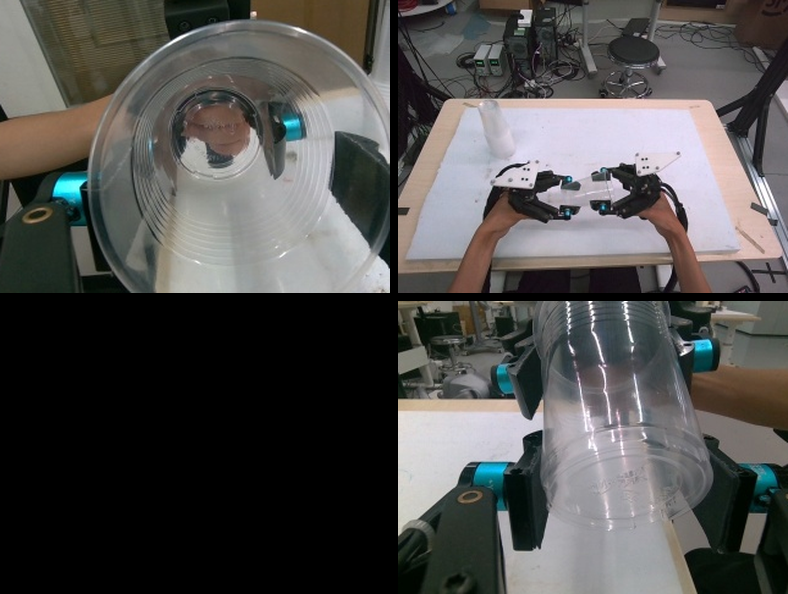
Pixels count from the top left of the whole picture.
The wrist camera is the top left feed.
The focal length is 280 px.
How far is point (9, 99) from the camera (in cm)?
235.9
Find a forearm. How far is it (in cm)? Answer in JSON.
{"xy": [30, 144], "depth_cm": 36.6}
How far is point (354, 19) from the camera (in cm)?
180.0
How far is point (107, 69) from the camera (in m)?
2.381
